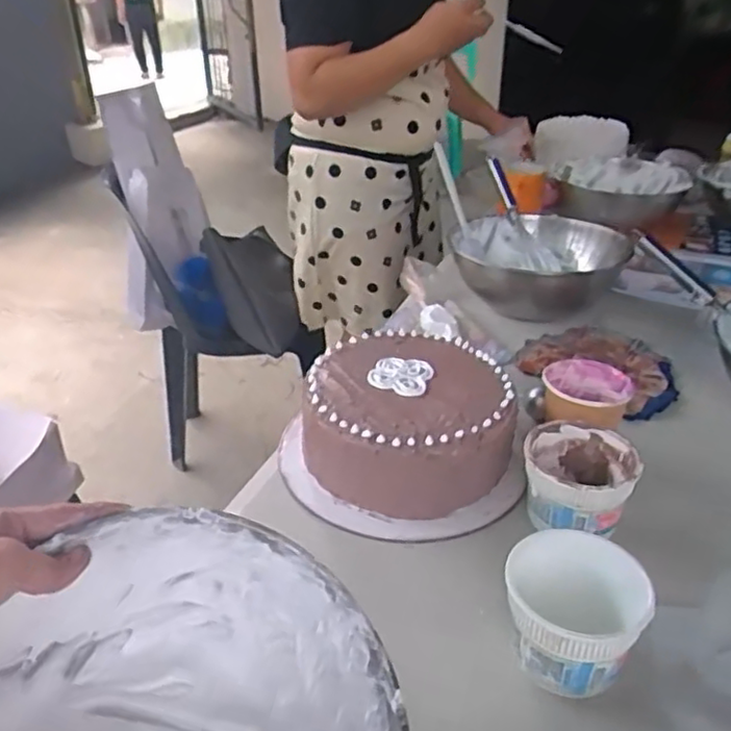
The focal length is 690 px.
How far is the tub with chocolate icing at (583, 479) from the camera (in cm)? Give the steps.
Edges: (525, 471), (642, 471)
Real span ≈ 10.1 cm
Apparent span = 642 - 525 = 117 px
Distance from the camera = focal length × real span / apparent span = 690 × 10.1 / 117 = 59.6 cm
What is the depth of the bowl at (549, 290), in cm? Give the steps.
Edges: (450, 249), (634, 249)
Real span ≈ 25.2 cm
Apparent span = 634 - 450 = 184 px
Distance from the camera = focal length × real span / apparent span = 690 × 25.2 / 184 = 94.5 cm
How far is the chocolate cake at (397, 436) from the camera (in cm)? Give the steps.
Edges: (301, 419), (517, 419)
Real span ≈ 21.0 cm
Apparent span = 517 - 301 = 216 px
Distance from the camera = focal length × real span / apparent span = 690 × 21.0 / 216 = 67.1 cm
